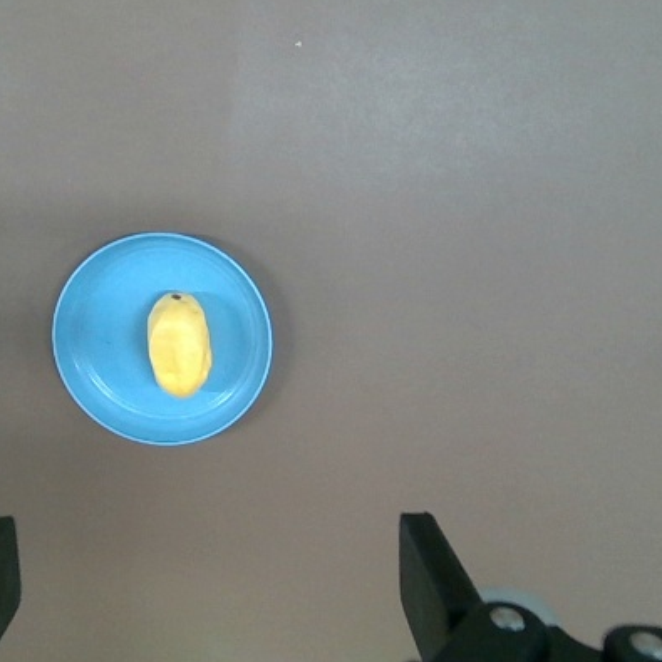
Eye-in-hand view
### Are my fingertips within 30 cm of the blue plate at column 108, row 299? Reply YES or NO.
NO

